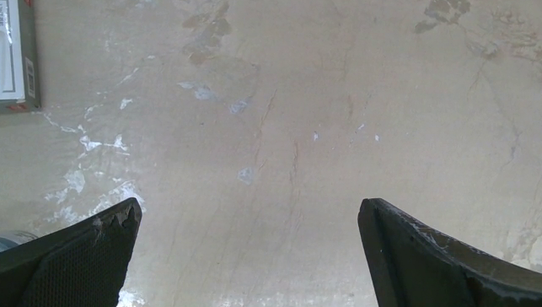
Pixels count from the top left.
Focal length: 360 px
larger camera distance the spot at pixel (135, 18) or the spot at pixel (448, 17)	the spot at pixel (448, 17)
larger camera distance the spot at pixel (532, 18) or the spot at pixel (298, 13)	the spot at pixel (532, 18)
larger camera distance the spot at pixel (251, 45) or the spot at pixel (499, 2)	the spot at pixel (499, 2)
